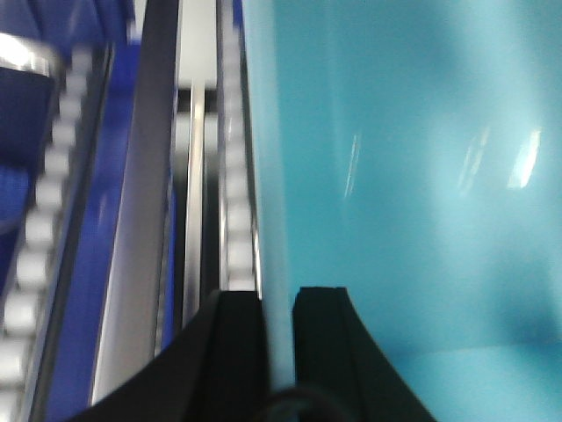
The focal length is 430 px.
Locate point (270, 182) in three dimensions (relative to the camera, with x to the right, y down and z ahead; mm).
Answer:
(0, -2, 113)

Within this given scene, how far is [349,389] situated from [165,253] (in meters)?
0.292

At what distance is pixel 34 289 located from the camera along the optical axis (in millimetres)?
350

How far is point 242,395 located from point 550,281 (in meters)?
0.183

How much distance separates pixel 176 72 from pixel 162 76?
2.0 centimetres

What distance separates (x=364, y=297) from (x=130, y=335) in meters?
0.180

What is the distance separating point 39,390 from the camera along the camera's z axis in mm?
308

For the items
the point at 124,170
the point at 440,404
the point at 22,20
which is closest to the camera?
the point at 440,404

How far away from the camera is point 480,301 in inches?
7.87

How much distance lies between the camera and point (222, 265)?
0.380 meters

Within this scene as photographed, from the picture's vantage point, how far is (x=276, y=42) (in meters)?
0.239

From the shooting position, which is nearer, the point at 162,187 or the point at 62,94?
the point at 162,187

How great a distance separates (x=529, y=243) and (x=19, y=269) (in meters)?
0.362

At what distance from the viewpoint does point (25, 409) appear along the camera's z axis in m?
0.296

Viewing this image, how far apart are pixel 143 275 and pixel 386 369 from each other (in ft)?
0.920

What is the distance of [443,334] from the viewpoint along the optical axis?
20.4 centimetres

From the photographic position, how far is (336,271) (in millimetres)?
223

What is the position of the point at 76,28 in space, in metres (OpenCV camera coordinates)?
(-0.224, -0.188, 0.506)

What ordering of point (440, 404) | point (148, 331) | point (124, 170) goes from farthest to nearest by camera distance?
point (124, 170) > point (148, 331) > point (440, 404)

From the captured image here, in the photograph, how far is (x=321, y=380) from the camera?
76mm

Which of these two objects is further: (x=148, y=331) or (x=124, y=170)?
(x=124, y=170)

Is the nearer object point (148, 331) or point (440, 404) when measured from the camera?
point (440, 404)

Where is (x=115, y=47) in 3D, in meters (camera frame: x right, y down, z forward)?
(-0.189, -0.175, 0.534)
